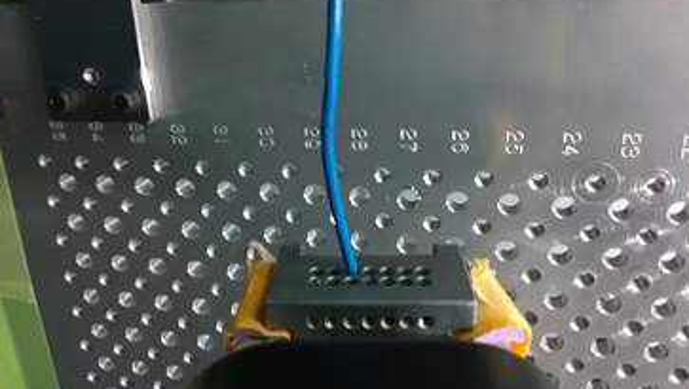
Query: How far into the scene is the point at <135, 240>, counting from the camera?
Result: 10.7 inches
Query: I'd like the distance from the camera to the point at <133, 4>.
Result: 9.0 inches
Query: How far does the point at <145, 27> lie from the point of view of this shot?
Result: 9.2 inches
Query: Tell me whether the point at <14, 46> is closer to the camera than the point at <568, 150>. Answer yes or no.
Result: No
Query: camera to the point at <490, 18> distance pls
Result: 7.9 inches
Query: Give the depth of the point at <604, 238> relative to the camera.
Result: 8.5 inches
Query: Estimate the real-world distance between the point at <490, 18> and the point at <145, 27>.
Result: 5.4 inches
